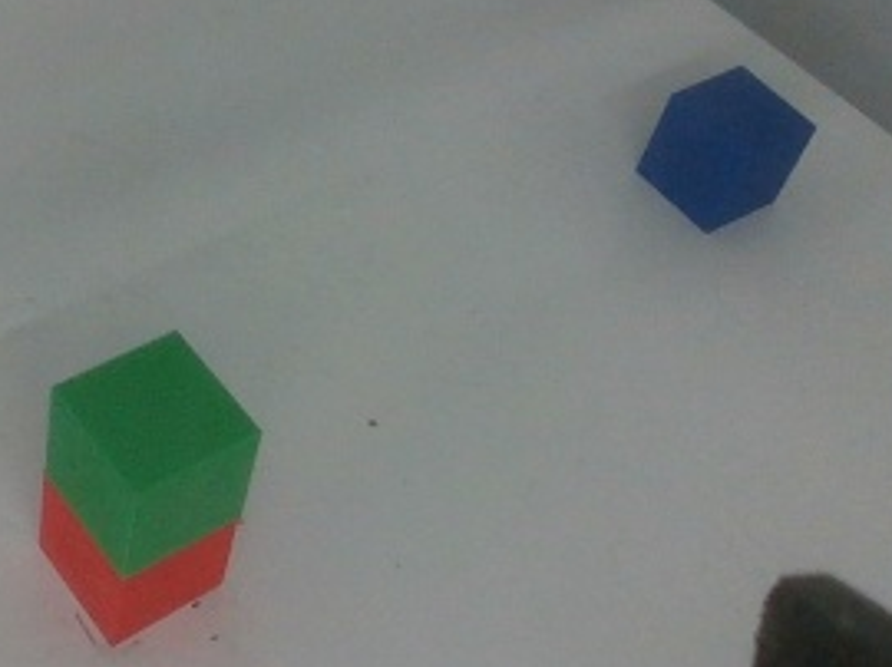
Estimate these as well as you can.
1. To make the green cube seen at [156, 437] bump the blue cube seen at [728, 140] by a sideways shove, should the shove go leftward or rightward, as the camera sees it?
rightward
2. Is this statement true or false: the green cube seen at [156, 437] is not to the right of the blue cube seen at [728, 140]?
true
